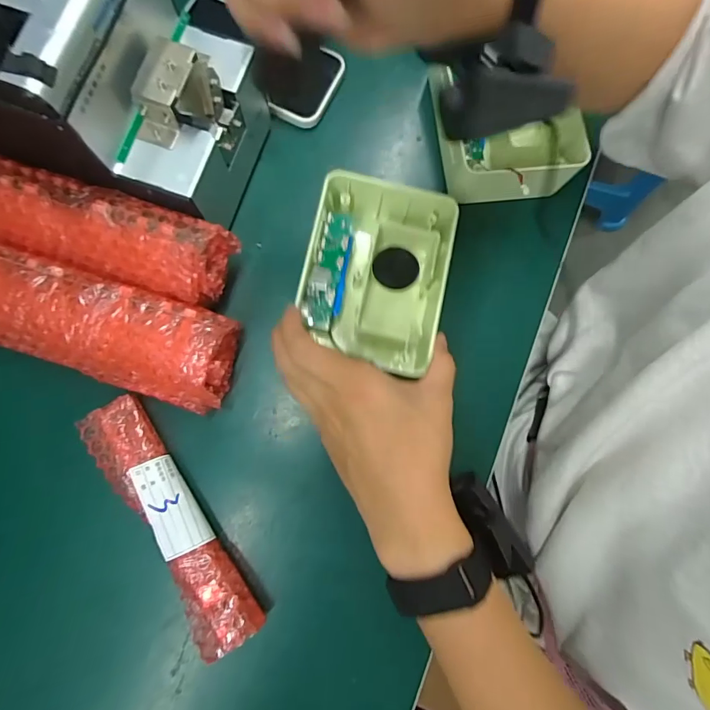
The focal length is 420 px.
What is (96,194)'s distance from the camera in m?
0.282

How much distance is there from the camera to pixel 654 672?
0.239 m

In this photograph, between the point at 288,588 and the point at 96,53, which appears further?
the point at 288,588

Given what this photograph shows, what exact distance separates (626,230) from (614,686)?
3.834ft

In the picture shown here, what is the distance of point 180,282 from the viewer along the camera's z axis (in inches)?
11.18

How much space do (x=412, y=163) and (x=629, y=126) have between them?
0.169m

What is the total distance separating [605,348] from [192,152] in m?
0.345

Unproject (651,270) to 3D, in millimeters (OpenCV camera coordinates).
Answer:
(206, -59, 289)

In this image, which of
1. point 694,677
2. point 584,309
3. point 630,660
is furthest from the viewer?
point 584,309

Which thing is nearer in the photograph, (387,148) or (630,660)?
(630,660)

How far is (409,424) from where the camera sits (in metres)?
0.254

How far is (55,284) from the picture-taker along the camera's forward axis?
282 mm

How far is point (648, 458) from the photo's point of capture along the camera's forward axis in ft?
0.840

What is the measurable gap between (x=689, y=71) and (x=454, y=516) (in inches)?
11.52

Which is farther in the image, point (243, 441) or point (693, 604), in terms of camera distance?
point (243, 441)

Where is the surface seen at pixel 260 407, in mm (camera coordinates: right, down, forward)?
(-76, 42, 335)

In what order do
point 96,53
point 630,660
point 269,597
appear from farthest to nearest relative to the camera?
point 269,597
point 630,660
point 96,53

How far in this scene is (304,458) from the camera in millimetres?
330

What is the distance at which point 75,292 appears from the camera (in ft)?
0.925

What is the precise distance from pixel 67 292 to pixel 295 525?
231 millimetres

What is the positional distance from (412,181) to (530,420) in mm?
257

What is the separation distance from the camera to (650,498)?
252 millimetres

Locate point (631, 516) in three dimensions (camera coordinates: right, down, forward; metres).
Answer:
(0.176, 0.102, 0.264)
